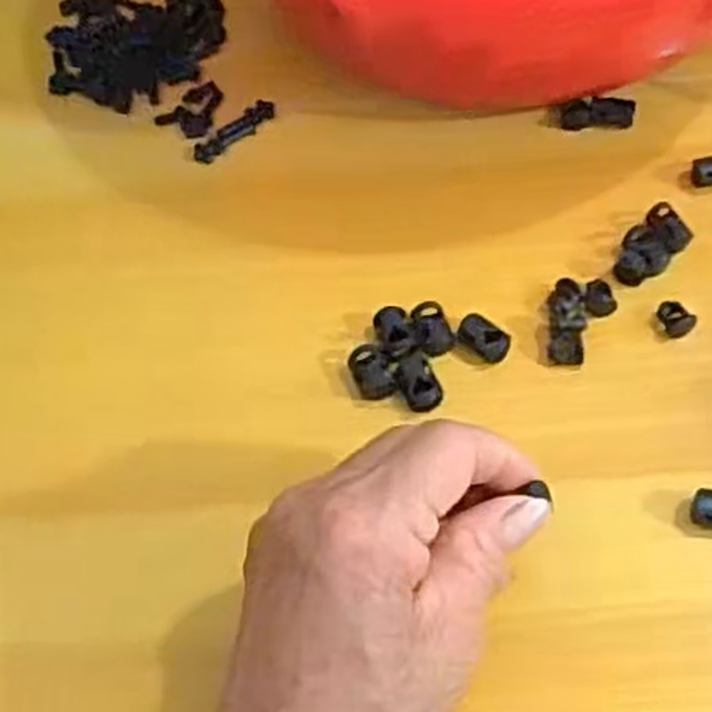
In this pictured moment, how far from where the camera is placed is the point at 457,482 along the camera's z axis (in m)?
0.26

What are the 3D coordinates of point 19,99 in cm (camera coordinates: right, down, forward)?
(-15.8, -12.0, 45.9)

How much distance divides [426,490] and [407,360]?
10.7cm

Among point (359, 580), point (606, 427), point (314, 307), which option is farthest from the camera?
point (314, 307)

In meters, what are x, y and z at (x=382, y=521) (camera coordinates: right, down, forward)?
(0.007, 0.043, 0.244)

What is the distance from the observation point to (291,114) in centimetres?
43.5

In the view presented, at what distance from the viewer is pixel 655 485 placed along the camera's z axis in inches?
13.09

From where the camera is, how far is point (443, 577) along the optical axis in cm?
25.9

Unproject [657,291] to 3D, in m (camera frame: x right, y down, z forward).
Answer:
(0.119, -0.025, 0.368)

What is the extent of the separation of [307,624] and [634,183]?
25.4 cm

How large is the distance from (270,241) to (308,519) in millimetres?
183

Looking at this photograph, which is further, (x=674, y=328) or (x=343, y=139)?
(x=343, y=139)

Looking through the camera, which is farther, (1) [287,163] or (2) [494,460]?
(1) [287,163]

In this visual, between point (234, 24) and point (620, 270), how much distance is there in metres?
0.23

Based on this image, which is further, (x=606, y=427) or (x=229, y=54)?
(x=229, y=54)

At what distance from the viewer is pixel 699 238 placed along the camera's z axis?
378 mm

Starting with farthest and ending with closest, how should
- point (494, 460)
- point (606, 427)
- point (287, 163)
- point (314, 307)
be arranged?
1. point (287, 163)
2. point (314, 307)
3. point (606, 427)
4. point (494, 460)

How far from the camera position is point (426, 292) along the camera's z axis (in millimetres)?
377

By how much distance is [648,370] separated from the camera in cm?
35.4

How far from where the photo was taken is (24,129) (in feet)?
1.47

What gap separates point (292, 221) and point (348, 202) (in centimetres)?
2.6

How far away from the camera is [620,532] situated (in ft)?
1.06

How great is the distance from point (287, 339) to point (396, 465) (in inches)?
5.07
